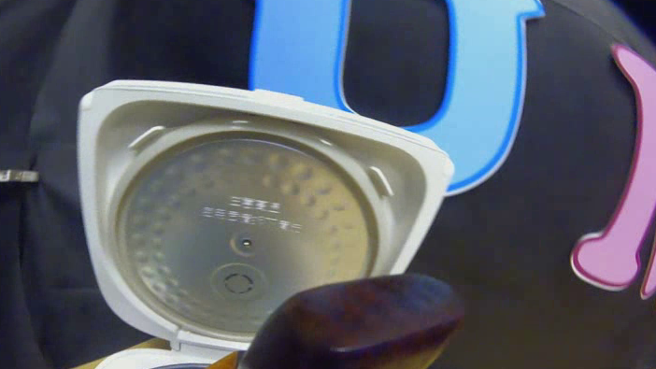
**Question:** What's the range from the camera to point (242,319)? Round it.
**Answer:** about 21cm

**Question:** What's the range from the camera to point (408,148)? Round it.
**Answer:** about 17cm

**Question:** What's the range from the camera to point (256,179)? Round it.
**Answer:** about 17cm

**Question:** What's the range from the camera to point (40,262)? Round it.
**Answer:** about 43cm

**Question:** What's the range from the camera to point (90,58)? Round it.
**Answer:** about 34cm

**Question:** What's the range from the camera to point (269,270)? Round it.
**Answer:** about 20cm

